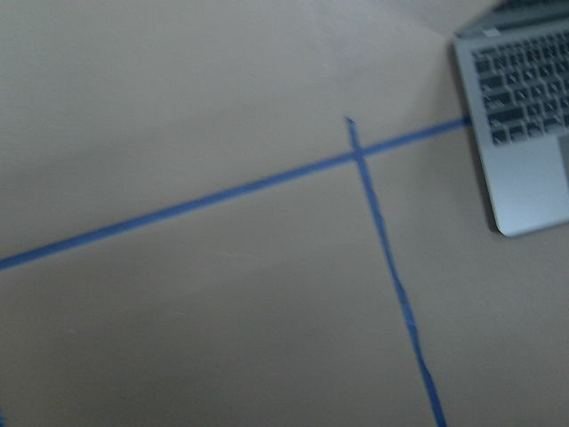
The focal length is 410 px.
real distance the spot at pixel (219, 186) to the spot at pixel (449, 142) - 239 mm
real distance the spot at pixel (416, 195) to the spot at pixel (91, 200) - 320 mm
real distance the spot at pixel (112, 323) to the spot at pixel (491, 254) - 382 mm
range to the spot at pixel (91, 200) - 395 mm
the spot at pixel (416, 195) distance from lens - 421 mm
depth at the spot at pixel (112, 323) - 393 mm
